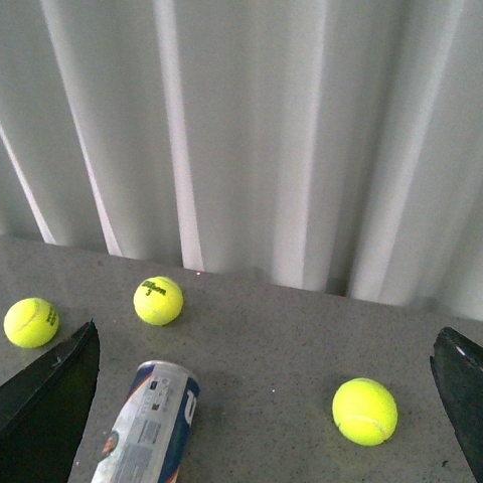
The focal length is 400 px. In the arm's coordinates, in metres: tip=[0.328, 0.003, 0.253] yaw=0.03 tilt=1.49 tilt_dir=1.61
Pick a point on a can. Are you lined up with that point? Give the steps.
Can: pixel (150, 432)
Going straight down, the gripper lands: below the picture
Error right in the picture ≈ -0.098 m
Error up in the picture ≈ 0.143 m
Picture right, in the arm's axes = (cos(yaw), sin(yaw)) = (cos(0.03), sin(0.03)) = (1.000, 0.030)
Picture up, in the arm's axes = (-sin(yaw), cos(yaw)) = (-0.030, 1.000)
Move = error right × picture right + error up × picture up = -0.098 × (1.000, 0.030) + 0.143 × (-0.030, 1.000) = (-0.102, 0.140) m
New position = tip + move = (0.328, 0.003) + (-0.102, 0.140) = (0.226, 0.143) m
Distance to move = √((-0.102)² + 0.140²) = 0.173 m
Lined up (within 0.02 m)? 0.173 ≥ 0.02, so no
